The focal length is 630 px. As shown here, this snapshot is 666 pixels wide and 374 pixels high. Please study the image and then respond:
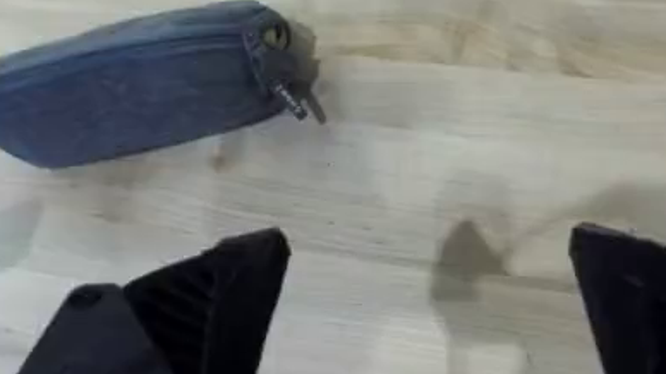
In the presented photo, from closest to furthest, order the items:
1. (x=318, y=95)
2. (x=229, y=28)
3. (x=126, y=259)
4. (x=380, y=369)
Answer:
1. (x=229, y=28)
2. (x=380, y=369)
3. (x=318, y=95)
4. (x=126, y=259)

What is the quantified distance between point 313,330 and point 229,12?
0.690ft

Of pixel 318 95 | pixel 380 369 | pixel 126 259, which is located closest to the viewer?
pixel 380 369

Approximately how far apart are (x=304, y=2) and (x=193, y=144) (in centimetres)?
12.9

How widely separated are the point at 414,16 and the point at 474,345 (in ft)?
0.728

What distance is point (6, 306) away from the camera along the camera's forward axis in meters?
0.511

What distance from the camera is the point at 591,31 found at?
382mm

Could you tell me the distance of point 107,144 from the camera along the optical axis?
1.491ft

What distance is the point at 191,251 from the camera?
464 millimetres

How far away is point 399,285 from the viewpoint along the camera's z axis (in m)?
0.412

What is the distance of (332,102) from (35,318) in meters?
0.277

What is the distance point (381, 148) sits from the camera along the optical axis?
423 mm

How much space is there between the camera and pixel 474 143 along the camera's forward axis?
0.402m

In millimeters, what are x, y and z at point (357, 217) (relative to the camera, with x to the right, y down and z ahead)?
(17, 20, 425)

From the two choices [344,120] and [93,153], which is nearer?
[344,120]

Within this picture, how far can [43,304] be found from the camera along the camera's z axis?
0.500 metres

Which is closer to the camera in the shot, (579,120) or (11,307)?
(579,120)

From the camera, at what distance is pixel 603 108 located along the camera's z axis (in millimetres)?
376

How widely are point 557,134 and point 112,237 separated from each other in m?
0.325

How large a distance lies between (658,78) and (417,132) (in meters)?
0.155

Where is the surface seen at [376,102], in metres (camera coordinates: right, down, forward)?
(0.030, -0.058, 0.426)

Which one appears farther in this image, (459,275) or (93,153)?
(93,153)

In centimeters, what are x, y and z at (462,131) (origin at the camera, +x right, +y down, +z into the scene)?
(8.5, -3.7, 40.5)
